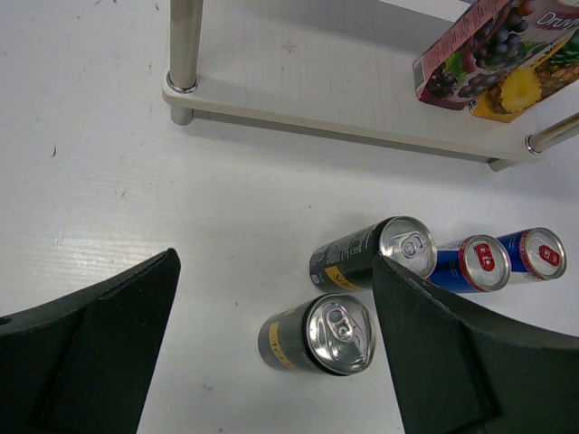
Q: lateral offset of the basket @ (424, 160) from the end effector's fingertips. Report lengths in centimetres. I don't see the basket anywhere in the frame.
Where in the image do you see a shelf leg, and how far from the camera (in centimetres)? (184, 45), 29.2 cm
